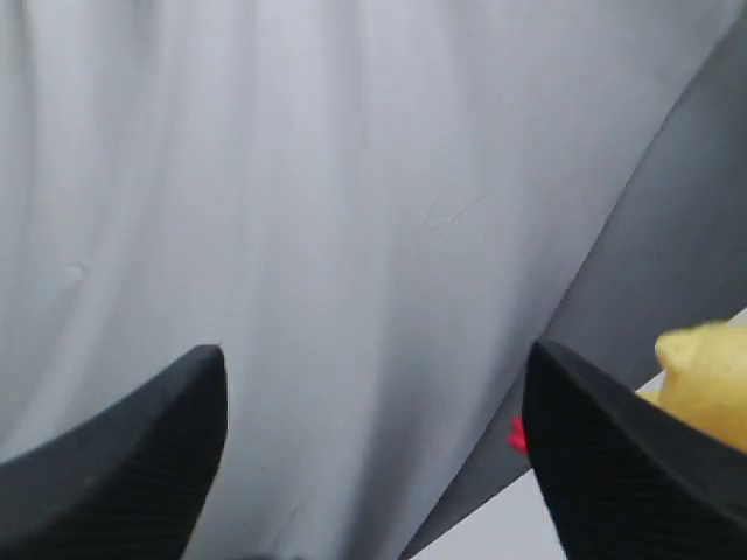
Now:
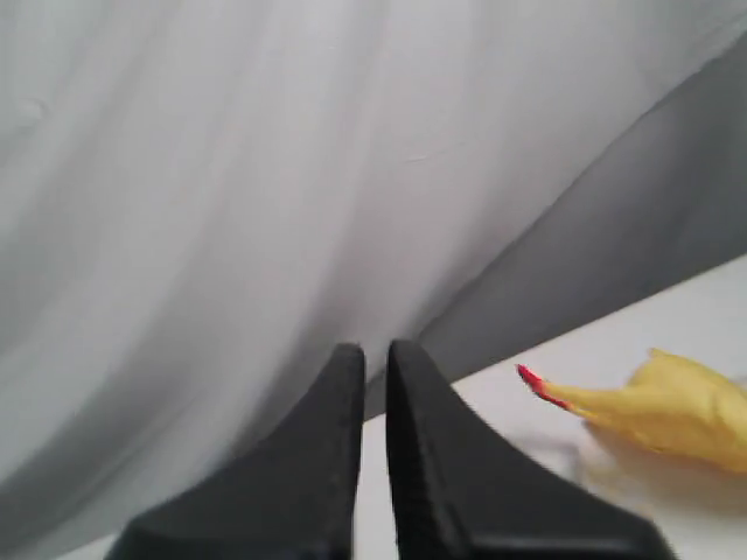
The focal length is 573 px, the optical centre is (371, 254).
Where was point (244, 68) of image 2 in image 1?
[242, 173]
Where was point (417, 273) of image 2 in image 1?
[463, 326]
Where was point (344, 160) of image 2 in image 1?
[359, 233]
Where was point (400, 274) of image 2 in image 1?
[447, 331]
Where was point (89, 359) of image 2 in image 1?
hidden
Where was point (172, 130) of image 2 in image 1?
[191, 248]
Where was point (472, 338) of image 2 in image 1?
hidden
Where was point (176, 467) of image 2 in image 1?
out of view
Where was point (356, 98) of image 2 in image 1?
[354, 171]
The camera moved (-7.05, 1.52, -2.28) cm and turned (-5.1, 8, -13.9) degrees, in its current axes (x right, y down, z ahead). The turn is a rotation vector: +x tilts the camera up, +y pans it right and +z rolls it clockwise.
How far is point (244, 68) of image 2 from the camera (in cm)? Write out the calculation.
In image 1: (242, 173)
Lens distortion: small
Without the rotation = (242, 173) rotated by (5.1, -8, 13.9) degrees = (183, 76)
Shift in x = 183 - 244 = -61 px
Pixels from centre = 183 - 371 = -188 px
Depth = (focal length * move right - pixels from centre * move ahead) / shift = (573 * (-7.05) - (-188) * (-2.28)) / (-61) = (-4039.65 - 428.64) / (-61) = -4468.29 / (-61) = 73.3 cm
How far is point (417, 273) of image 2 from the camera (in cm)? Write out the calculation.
In image 1: (463, 326)
Lens distortion: small
Without the rotation = (463, 326) rotated by (5.1, -8, 13.9) degrees = (369, 285)
Shift in x = 369 - 417 = -48 px
Pixels from centre = 369 - 371 = -2 px
Depth = (focal length * move right - pixels from centre * move ahead) / shift = (573 * (-7.05) - (-2) * (-2.28)) / (-48) = (-4039.65 - 4.56) / (-48) = -4044.21 / (-48) = 84.3 cm
